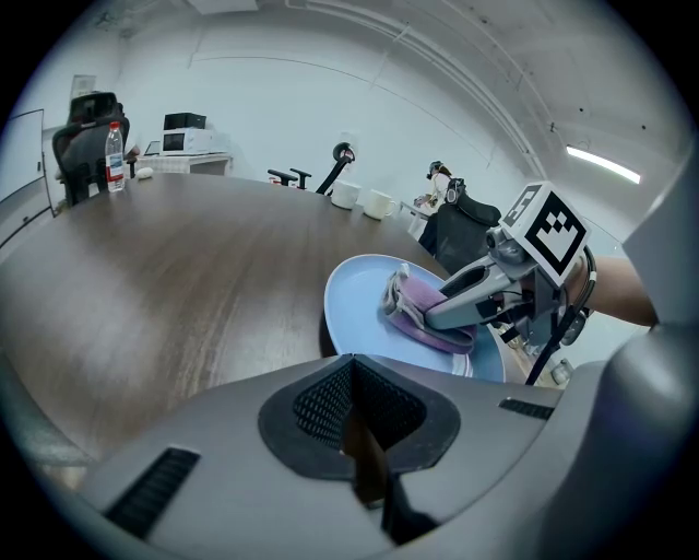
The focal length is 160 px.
Query: Tell me how far it is between the spot at (210, 302) and the spot at (284, 206). (in inches) Round it. Say it as you would aloud.
Result: fourteen inches
Query: The spot at (210, 302) or the cloth @ (421, 312), farther from camera?
Result: the cloth @ (421, 312)
Query: Depth estimate for the plate @ (355, 306), please. (in inches) Round it. Say it as you would aloud.
Result: eight inches
Query: Depth of the spot at (253, 314) from the viewer, in inches? Round it. Say it as you would aloud.
Result: six inches
